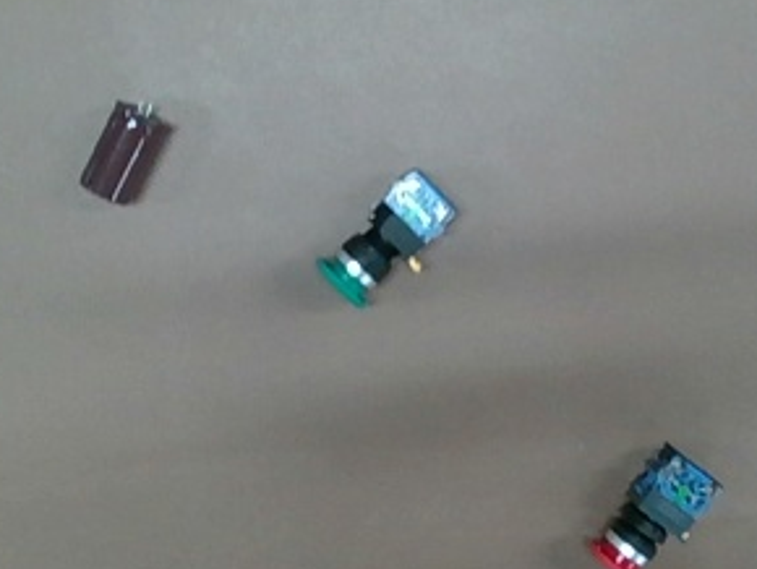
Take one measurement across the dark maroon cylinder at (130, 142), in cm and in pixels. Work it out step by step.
True span ~ 5.7 cm
Edges: (102, 198), (150, 105)
Span in pixels = sqrt((150 - 102)**2 + (198 - 105)**2) = 105 px
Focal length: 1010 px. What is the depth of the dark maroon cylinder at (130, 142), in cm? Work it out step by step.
Distance from the camera = focal length * true span / span in pixels = 1010 * 5.7 / 105 = 54.8 cm
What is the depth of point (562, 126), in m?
0.564
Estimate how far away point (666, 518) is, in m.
0.569
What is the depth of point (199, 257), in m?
0.580
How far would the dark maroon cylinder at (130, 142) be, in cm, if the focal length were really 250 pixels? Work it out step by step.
Distance from the camera = focal length * true span / span in pixels = 250 * 5.7 / 105 = 13.6 cm
